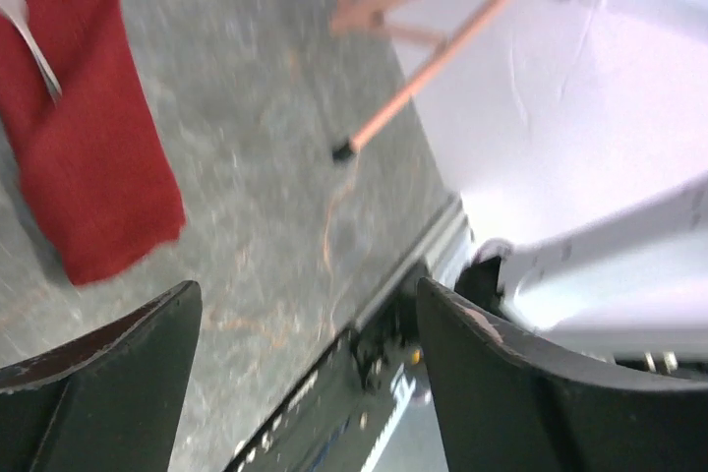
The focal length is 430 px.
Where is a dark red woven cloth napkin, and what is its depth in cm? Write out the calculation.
Position in the image: (98, 187)
Endpoints: (11, 145), (142, 93)
Span in the image = sqrt((142 - 11)**2 + (145 - 93)**2) = 141 px
Physical span ~ 8.4 cm
Depth = focal length * physical span / span in the image = 430 * 8.4 / 141 = 25.6 cm
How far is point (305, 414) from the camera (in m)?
0.37
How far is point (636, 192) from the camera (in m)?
0.58
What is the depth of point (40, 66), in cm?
23.5
